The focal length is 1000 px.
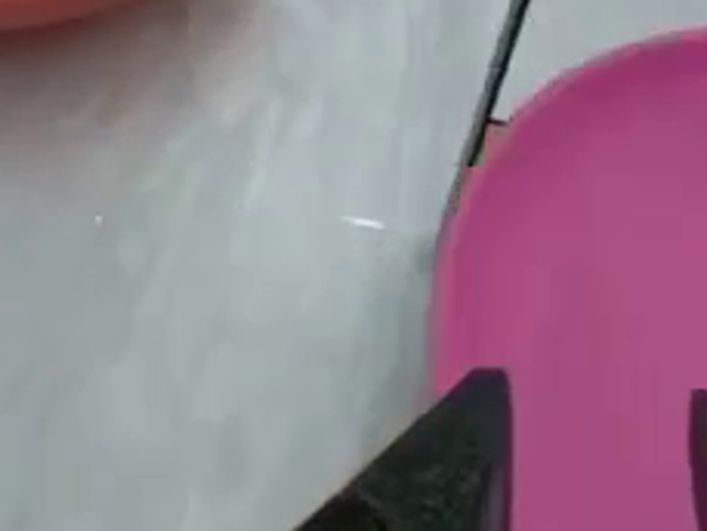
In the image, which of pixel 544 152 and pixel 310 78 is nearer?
pixel 544 152

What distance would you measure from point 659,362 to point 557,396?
3.3 centimetres

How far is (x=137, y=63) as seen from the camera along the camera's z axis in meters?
0.29

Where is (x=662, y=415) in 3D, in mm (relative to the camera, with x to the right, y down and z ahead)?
(71, 34, 222)

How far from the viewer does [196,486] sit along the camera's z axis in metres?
0.22

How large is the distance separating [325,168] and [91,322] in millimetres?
75

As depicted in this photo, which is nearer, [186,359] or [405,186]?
[186,359]

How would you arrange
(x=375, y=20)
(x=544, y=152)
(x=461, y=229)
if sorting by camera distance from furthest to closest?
1. (x=375, y=20)
2. (x=544, y=152)
3. (x=461, y=229)

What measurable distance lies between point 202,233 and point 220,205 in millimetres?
10

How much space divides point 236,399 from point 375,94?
10.7 cm

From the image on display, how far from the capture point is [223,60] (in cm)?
29.6

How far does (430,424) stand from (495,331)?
0.12 meters

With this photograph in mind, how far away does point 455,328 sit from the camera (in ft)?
0.64

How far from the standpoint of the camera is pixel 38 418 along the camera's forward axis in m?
0.23

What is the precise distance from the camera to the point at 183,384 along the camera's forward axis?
0.23 m

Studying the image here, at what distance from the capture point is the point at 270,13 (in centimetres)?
31.0

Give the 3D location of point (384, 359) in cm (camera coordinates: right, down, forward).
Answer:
(0.8, 2.3, 24.3)

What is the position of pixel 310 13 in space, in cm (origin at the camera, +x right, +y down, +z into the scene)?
(-1.2, -7.8, 31.2)

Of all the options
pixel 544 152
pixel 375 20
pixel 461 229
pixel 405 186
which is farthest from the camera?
pixel 375 20

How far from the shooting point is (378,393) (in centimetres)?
23.8

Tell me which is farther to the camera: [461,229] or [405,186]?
[405,186]

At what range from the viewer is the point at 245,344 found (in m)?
0.24
